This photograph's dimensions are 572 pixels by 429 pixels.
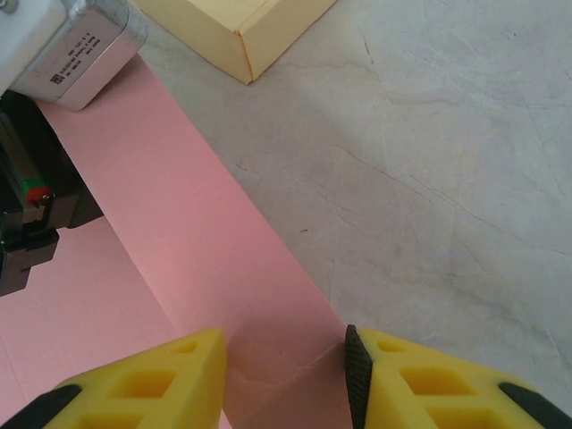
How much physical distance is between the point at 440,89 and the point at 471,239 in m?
0.10

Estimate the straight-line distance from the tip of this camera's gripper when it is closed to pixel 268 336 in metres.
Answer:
0.006

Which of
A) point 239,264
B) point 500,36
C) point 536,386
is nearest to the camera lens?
point 239,264

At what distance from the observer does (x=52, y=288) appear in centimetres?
21.1

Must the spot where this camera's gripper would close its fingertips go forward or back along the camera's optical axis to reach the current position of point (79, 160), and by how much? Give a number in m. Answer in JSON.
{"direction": "forward", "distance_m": 0.025}

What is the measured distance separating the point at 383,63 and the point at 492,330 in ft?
0.56

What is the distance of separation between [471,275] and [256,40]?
0.590 ft

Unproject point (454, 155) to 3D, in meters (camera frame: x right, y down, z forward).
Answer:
(0.101, -0.035, 0.205)

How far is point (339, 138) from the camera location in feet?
0.71

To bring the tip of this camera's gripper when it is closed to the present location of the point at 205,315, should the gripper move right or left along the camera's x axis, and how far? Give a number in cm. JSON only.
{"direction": "left", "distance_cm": 2.3}

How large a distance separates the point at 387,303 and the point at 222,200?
0.394ft

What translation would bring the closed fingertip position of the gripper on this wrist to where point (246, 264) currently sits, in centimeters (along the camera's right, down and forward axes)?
(-1.2, -2.1, 0.9)

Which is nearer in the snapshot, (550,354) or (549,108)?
(550,354)

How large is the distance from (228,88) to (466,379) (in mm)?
220

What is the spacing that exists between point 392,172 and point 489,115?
68mm

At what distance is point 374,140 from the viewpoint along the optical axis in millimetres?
213

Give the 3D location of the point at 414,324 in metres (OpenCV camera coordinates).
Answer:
(0.069, 0.057, 0.183)

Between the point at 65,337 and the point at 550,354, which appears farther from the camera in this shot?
the point at 65,337

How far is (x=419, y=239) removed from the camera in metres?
0.19

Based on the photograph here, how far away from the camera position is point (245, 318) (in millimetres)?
97

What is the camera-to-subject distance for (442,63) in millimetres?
222

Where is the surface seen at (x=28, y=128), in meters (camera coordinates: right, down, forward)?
(-0.092, -0.032, 0.127)

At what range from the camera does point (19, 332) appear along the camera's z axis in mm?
204

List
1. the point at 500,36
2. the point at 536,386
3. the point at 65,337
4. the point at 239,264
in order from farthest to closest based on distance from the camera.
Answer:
the point at 500,36
the point at 65,337
the point at 536,386
the point at 239,264

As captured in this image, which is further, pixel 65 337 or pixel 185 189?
pixel 65 337

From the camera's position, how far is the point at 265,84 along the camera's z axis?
0.23 m

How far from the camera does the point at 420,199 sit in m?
0.20
